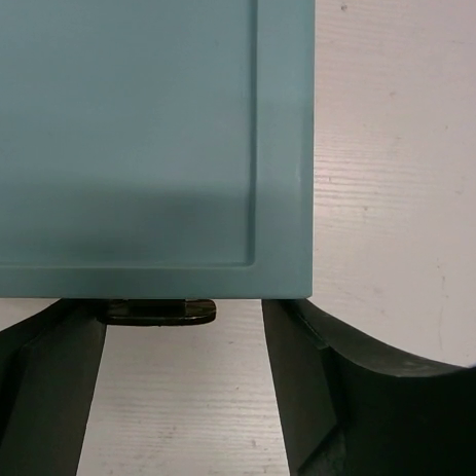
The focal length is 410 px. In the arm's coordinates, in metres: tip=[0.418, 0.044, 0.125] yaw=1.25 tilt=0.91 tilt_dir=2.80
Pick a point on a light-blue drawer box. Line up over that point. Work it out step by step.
Light-blue drawer box: pixel (79, 139)
Where the gripper would land: (185, 284)
Gap right in the image ≈ -0.024 m
Gap up in the image ≈ 0.041 m
Image right, in the arm's axes = (cos(yaw), sin(yaw)) = (cos(1.25), sin(1.25)) = (0.315, 0.949)
Image up, in the arm's axes = (-sin(yaw), cos(yaw)) = (-0.949, 0.315)
Move = gap right × image right + gap up × image up = -0.024 × (0.315, 0.949) + 0.041 × (-0.949, 0.315) = (-0.046, -0.010) m
New position = tip + move = (0.418, 0.044) + (-0.046, -0.010) = (0.372, 0.034) m
Distance to move = √((-0.046)² + (-0.010)²) = 0.047 m
Already lined up (within 0.02 m)? 0.047 ≥ 0.02, so no
